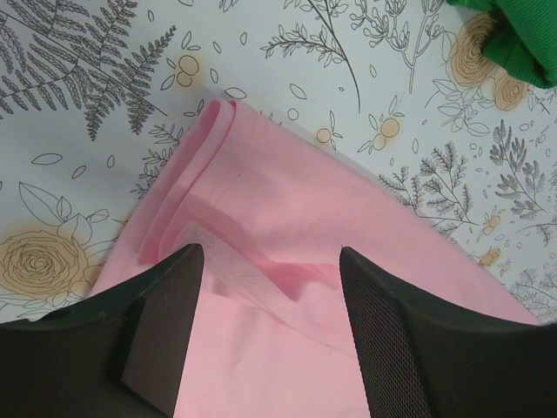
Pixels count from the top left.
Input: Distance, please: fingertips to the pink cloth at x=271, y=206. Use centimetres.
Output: 4.5
